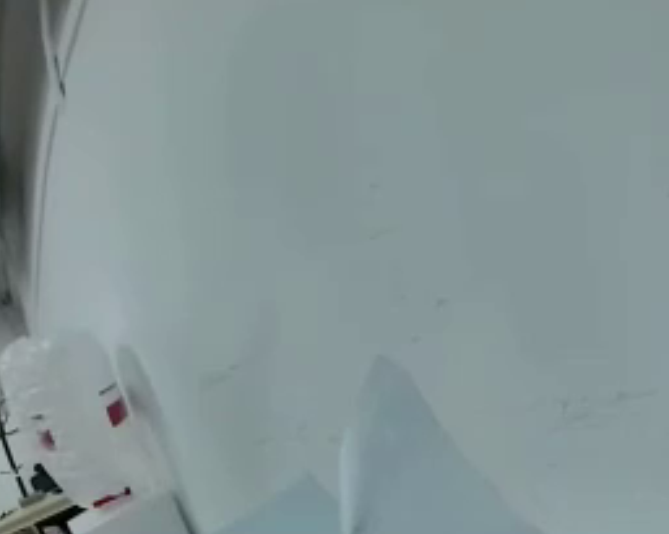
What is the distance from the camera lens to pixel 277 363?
495 millimetres

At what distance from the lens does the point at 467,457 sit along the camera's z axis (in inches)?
12.19

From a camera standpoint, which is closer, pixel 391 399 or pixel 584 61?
pixel 584 61

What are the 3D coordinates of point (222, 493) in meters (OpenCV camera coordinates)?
(-0.235, 0.452, 0.696)

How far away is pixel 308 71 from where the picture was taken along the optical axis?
397 mm

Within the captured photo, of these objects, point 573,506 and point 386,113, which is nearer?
point 573,506

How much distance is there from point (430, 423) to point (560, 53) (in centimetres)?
31.3

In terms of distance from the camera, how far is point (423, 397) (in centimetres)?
33.9

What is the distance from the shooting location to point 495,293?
11.21 inches

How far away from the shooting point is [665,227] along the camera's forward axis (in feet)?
0.656

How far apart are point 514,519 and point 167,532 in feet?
3.284

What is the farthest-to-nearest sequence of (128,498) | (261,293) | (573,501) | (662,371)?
(128,498) → (261,293) → (573,501) → (662,371)

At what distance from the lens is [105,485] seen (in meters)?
0.838

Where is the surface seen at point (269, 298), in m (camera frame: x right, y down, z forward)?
(-0.082, 0.038, 0.487)

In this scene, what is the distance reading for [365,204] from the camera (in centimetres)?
36.6

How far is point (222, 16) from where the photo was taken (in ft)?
1.608

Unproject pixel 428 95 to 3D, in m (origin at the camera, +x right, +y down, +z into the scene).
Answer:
(0.073, -0.140, 0.309)

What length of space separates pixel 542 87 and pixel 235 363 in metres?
0.511

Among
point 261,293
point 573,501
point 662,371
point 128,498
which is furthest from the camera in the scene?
point 128,498

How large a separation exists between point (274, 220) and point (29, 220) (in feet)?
7.771

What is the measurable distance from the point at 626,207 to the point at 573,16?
0.132 m

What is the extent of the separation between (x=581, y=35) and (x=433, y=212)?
0.549ft

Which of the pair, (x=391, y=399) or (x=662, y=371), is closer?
(x=662, y=371)
